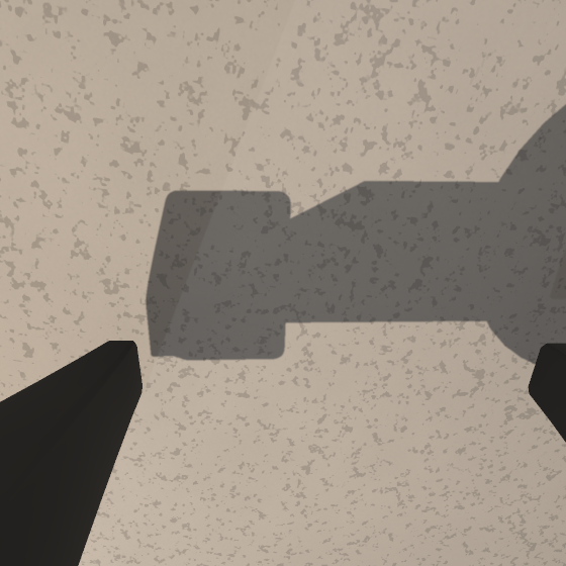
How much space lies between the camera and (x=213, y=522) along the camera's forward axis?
0.471 feet

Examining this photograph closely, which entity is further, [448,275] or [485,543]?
[485,543]

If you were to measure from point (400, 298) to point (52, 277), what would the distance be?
0.095 m

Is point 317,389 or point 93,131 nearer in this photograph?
point 93,131

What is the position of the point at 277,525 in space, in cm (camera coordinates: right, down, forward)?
(-0.2, 8.7, 14.6)

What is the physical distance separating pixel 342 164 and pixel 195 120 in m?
0.037

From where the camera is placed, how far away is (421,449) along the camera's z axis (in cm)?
13.6

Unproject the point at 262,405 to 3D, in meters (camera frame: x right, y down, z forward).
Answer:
(-0.006, 0.038, 0.126)

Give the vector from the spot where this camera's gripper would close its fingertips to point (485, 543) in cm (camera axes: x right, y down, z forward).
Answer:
(6.3, 7.8, 5.0)

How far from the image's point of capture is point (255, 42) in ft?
0.294

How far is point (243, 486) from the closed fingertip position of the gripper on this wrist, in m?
0.064

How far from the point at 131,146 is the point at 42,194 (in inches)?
1.01

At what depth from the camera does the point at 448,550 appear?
0.155 metres

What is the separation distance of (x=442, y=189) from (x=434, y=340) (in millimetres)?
44

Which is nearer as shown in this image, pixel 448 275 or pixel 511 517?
pixel 448 275

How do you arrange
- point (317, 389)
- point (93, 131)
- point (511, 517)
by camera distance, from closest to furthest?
point (93, 131), point (317, 389), point (511, 517)

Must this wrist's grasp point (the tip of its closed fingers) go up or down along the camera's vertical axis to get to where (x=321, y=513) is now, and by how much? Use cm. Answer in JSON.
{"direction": "down", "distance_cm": 6.1}

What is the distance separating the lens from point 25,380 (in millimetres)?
119

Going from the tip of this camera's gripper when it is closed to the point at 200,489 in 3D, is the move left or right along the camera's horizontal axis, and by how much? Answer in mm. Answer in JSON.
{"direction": "left", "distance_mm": 43}

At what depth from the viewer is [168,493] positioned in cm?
13.8

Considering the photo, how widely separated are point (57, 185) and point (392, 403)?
113mm

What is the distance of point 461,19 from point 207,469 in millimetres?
144

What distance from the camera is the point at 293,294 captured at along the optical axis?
11.3 centimetres

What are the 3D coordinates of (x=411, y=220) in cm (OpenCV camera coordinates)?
(3.4, -1.6, 10.7)

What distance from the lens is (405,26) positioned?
0.090 m

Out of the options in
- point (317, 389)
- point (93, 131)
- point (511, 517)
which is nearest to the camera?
point (93, 131)

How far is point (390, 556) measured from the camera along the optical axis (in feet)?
0.509
